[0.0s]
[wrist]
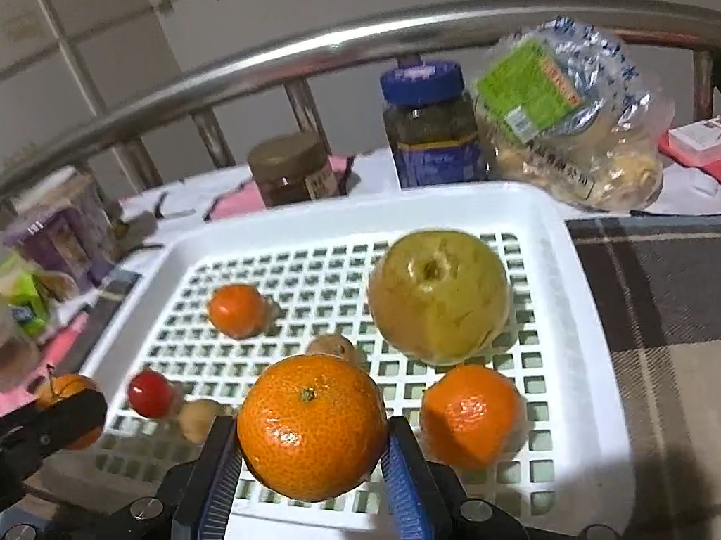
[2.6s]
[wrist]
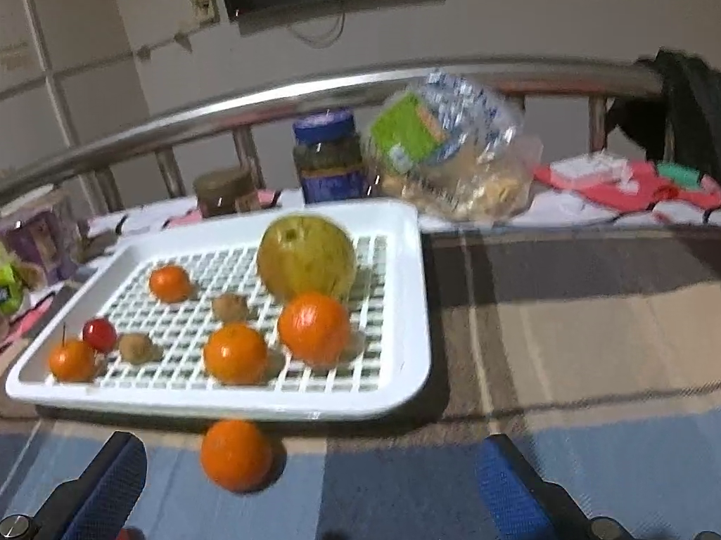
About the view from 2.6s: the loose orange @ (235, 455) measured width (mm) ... 41
